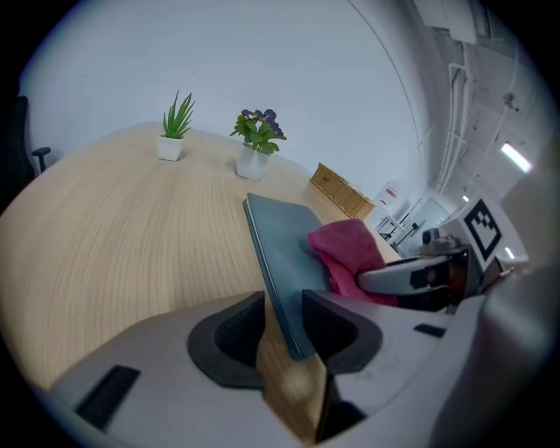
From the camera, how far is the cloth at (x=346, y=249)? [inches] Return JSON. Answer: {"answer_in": 5.8}
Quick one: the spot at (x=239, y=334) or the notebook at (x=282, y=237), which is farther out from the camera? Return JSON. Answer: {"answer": "notebook at (x=282, y=237)"}
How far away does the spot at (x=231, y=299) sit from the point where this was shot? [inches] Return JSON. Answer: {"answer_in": 3.1}
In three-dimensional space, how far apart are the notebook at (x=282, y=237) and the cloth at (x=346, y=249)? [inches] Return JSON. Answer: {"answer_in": 3.2}
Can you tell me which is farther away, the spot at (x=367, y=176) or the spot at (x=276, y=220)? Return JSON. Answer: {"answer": "spot at (x=367, y=176)"}
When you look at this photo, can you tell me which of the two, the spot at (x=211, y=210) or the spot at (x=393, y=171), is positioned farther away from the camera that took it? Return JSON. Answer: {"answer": "spot at (x=393, y=171)"}
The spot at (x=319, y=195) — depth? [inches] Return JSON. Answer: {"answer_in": 19.0}
